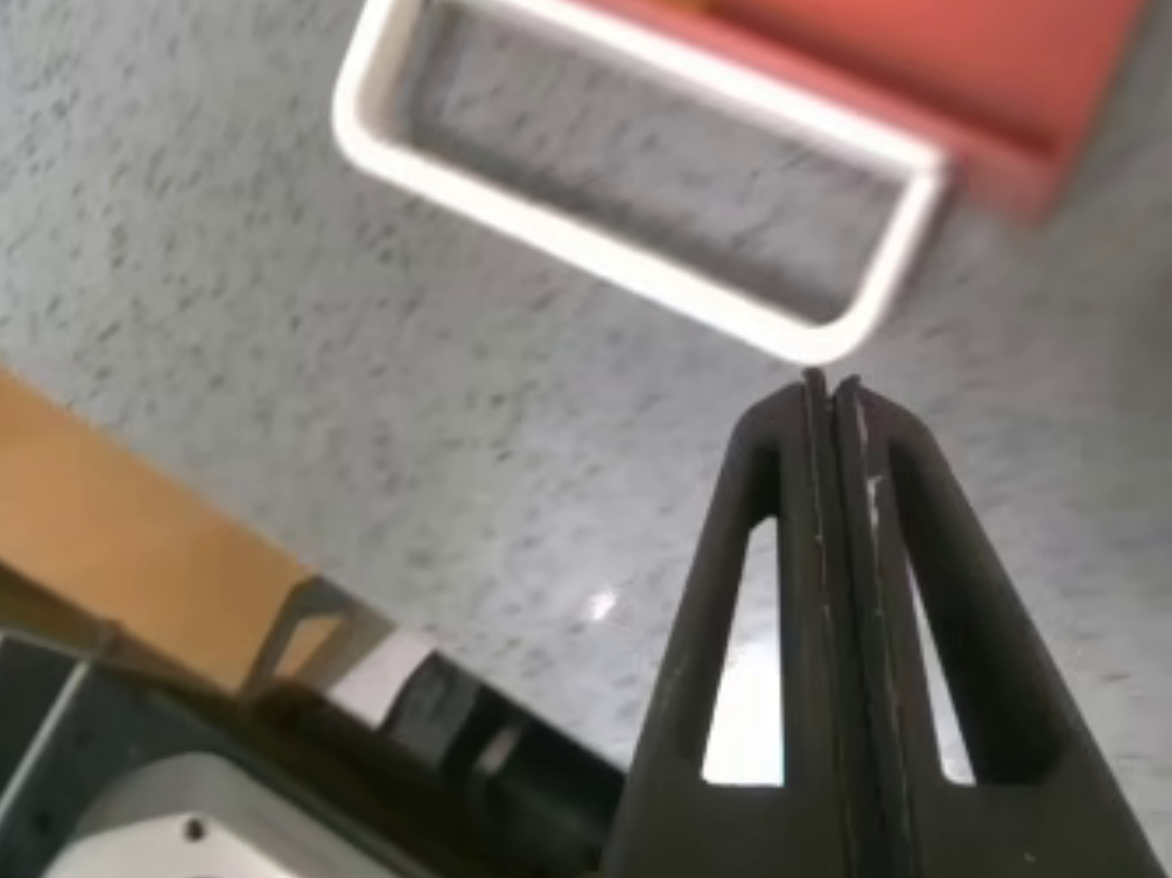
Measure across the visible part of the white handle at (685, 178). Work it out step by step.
Real size ≈ 15.8 cm
Opposite edges: (354, 41), (903, 269)
Size in the image = sqrt((903 - 354)^2 + (269 - 41)^2) = 594 px
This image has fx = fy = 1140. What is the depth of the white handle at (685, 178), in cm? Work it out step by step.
Distance from the camera = focal length * real size / size in the image = 1140 * 15.8 / 594 = 30.3 cm
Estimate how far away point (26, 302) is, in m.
0.343
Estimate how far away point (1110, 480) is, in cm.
28.8
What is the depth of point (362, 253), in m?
0.325
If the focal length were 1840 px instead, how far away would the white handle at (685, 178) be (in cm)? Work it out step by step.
Distance from the camera = focal length * real size / size in the image = 1840 * 15.8 / 594 = 48.9 cm
